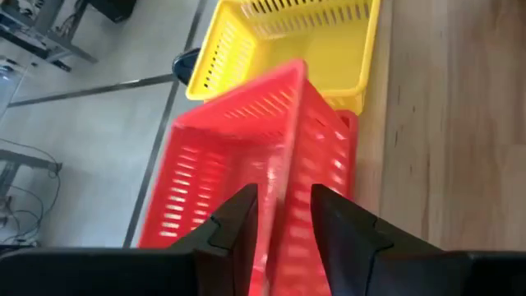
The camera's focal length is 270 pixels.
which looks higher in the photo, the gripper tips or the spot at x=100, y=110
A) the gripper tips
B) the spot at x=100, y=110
B
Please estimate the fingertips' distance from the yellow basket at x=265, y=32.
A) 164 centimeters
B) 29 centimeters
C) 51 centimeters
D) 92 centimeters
B
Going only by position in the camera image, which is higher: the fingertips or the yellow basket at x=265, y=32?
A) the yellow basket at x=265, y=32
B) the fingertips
A
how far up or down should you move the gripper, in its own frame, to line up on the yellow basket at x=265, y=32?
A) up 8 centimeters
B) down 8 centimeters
A
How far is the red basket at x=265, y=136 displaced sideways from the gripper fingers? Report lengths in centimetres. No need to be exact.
Left 1 centimeter
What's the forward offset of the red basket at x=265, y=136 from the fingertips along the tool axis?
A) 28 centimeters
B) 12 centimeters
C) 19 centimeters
B
